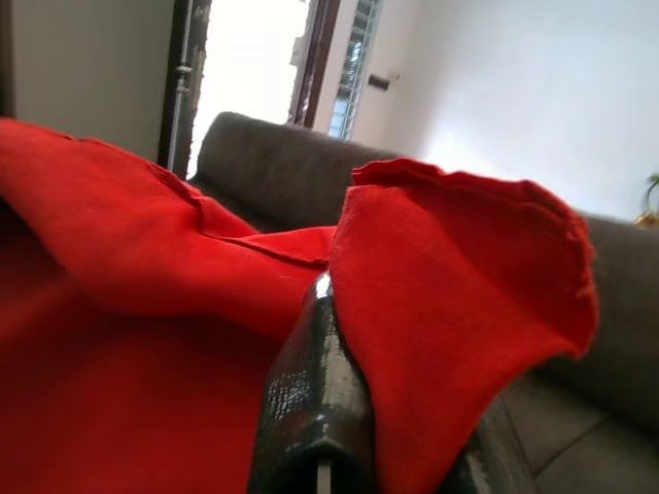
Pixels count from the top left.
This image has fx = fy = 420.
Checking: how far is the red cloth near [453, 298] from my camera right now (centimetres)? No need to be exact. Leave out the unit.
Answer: 6
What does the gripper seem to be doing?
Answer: It seems to be holding and lifting a piece of red fabric, perhaps to fold or move it.
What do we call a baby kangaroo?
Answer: A baby kangaroo is called a joey.
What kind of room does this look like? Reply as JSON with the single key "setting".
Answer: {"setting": "living room"}
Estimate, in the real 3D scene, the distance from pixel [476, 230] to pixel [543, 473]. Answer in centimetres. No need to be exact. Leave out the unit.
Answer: 56
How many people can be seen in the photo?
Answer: None
